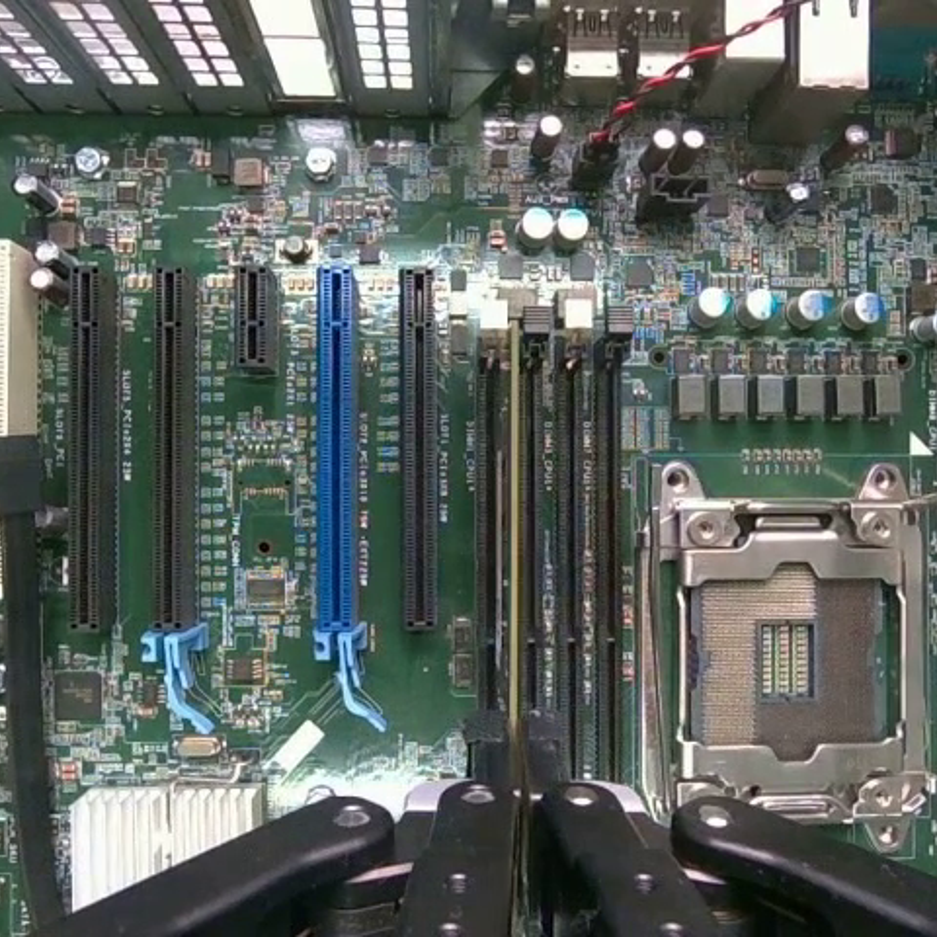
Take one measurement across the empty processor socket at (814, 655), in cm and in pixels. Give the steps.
Real span ≈ 6.5 cm
Edges: (682, 658), (924, 654)
Span in pixels = √((924 - 682)² + (658 - 654)²) = 242 px
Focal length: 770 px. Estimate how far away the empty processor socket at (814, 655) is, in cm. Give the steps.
Distance = focal length × real span / span in pixels = 770 × 6.5 / 242 = 20.7 cm
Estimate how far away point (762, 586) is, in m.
0.198
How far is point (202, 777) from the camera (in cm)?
19.4
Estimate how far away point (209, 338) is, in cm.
19.6
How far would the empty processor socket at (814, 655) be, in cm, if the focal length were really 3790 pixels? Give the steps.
Distance = focal length × real span / span in pixels = 3790 × 6.5 / 242 = 101.8 cm
